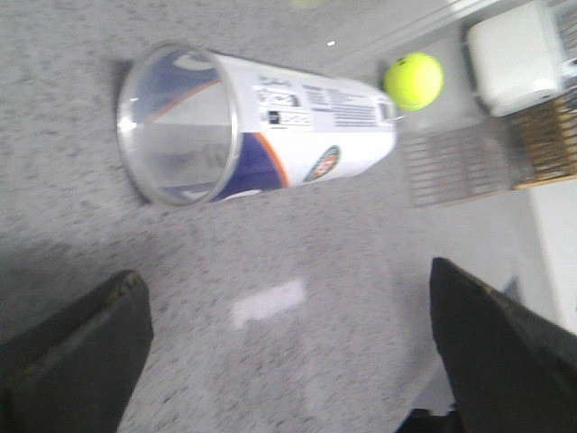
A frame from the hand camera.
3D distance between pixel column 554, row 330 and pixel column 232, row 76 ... 14.9 cm
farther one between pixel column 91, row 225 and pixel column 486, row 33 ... pixel column 486, row 33
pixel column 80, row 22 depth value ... 21.8 cm
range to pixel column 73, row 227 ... 19.2 cm
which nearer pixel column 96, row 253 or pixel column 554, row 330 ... pixel column 554, row 330
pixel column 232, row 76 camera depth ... 18.5 cm
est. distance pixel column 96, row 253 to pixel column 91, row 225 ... 1.2 cm
